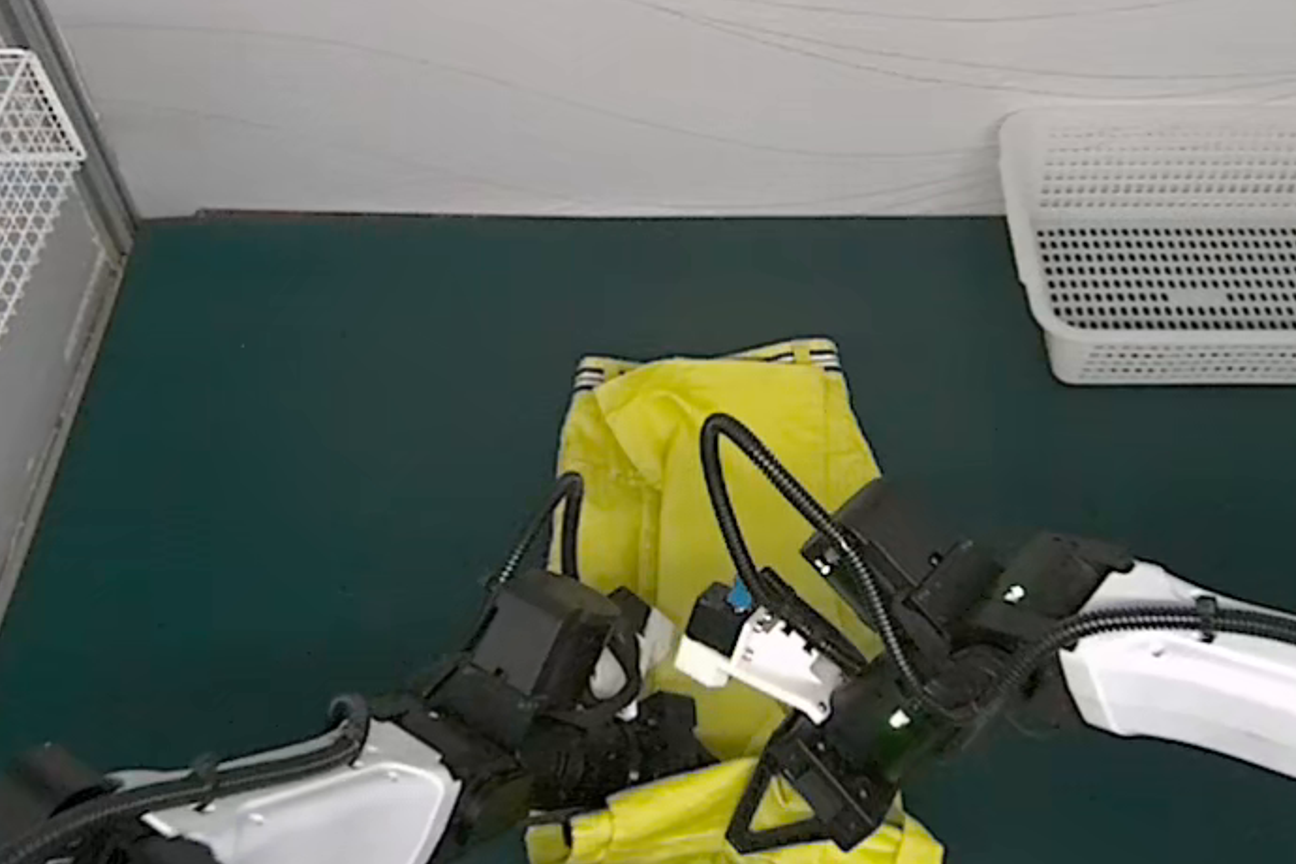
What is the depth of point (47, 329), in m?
1.180
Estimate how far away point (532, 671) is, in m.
0.712
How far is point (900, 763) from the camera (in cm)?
72.1
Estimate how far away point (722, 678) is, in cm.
74.7
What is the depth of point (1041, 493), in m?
1.119
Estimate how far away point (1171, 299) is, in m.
1.174
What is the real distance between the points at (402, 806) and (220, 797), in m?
0.096
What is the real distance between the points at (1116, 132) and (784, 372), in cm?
38.1
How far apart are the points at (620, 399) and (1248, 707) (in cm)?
57.5
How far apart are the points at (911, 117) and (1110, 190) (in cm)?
19.4
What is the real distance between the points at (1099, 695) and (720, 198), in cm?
73.3
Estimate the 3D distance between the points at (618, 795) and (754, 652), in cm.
10.6
